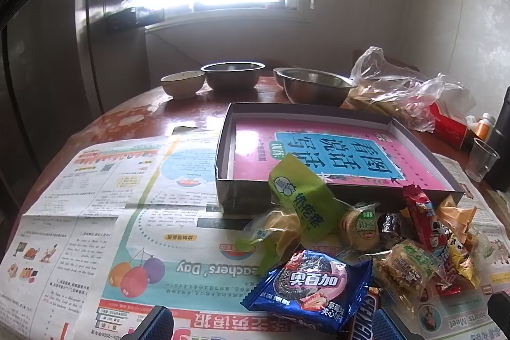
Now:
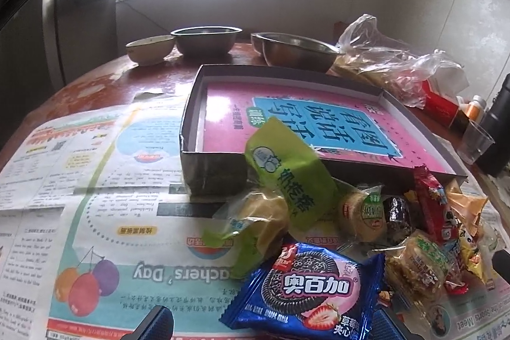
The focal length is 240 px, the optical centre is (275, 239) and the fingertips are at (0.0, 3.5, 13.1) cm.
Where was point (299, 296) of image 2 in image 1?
[300, 287]
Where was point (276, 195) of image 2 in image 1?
[291, 212]
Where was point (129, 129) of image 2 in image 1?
[171, 158]
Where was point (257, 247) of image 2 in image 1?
[276, 252]
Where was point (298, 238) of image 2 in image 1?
[307, 247]
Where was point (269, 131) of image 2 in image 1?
[286, 164]
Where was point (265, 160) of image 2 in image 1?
[283, 186]
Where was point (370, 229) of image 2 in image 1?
[363, 240]
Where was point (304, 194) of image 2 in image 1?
[315, 213]
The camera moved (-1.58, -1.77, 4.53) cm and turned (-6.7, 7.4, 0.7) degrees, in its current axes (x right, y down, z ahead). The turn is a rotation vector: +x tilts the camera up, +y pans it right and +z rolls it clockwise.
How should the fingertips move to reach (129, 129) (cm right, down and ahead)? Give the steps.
In image 1: (171, 158)
Lens distortion: too large to triangulate
Estimated depth ≈ 21.0 cm
Right of the camera ≈ -16.2 cm
Down from the camera ≈ -12.3 cm
From the fingertips = (right, down, depth) − fingertips = (-16.2, -12.3, 21.0) − (0.0, 3.5, 13.1) = (-16.2, -15.8, 7.9) cm
If I closed now, would that point be between the fingertips? no
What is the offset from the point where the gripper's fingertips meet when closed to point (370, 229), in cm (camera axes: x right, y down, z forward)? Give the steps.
In image 1: (363, 240)
Lens distortion: small
With the camera's turn undone = (363, 240) rotated by (6.7, -7.4, -0.7) degrees = (330, 211)
Disparity in x = 330 − 370 = -40 px
Pixels from centre = 330 − 275 = 55 px
Depth = (focal length × move right − pixels from centre × move ahead) ÷ disparity = (240 × (-1.58) − 55 × 4.53) ÷ (-40) = (-379.2 − 249.15) ÷ (-40) = -628.35 ÷ (-40) = 15.7 cm
Right of the camera ≈ 6.5 cm
Down from the camera ≈ -0.7 cm
From the fingertips = (right, down, depth) − fingertips = (6.5, -0.7, 15.7) − (0.0, 3.5, 13.1) = (6.5, -4.2, 2.6) cm
If I closed now, would that point be between the fingertips? no
